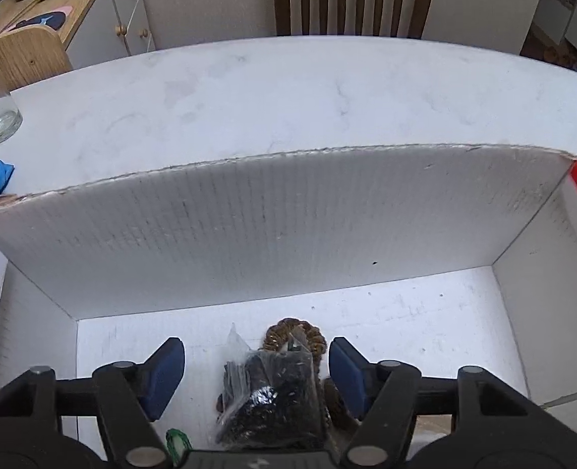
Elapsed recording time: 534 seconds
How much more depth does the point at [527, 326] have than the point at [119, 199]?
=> 60 mm
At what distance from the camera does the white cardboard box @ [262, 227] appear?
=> 163 mm
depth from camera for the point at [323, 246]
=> 183 mm
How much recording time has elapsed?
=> 534 seconds
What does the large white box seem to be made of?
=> Corrugated cardboard
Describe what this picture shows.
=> A gripper with blue-tipped fingers reaches into a white box holding a clear plastic bag of dark contents and a brown, bumpy-textured item, with a white tabletop behind it.
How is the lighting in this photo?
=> Fairly even, soft indoor light
